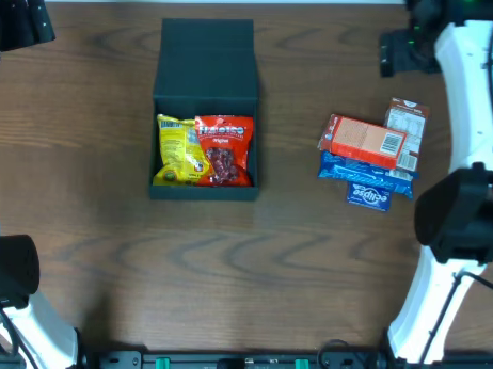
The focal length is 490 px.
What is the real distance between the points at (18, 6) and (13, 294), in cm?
35.5
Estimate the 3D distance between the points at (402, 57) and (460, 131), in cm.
25.0
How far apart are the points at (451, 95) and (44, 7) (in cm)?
51.3
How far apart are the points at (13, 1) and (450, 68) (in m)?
0.53
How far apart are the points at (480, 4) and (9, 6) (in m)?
0.56
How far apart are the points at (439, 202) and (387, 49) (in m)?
0.33
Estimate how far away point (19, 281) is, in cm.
46.9
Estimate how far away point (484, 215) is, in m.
0.53
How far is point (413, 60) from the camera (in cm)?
73.4
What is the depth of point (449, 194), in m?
0.50
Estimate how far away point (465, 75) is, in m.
0.53
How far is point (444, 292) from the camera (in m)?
0.59
